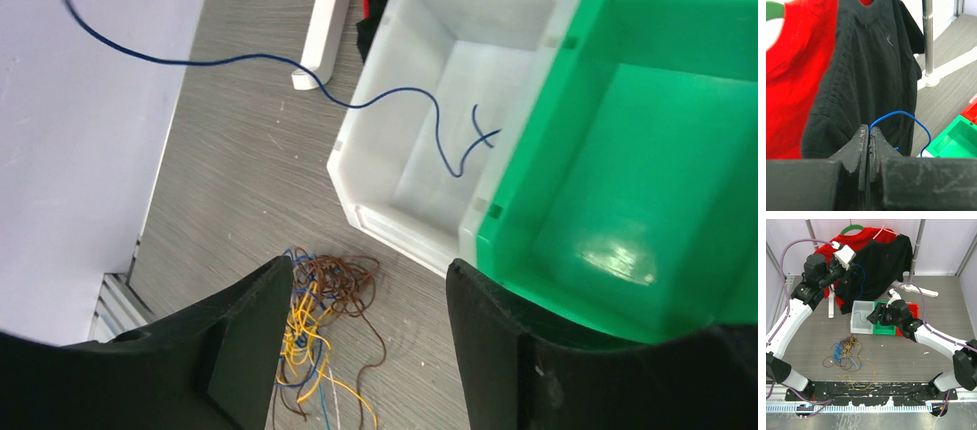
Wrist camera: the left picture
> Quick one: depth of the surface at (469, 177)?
290 mm
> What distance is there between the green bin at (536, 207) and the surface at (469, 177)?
71 mm
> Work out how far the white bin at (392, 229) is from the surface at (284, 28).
304 mm
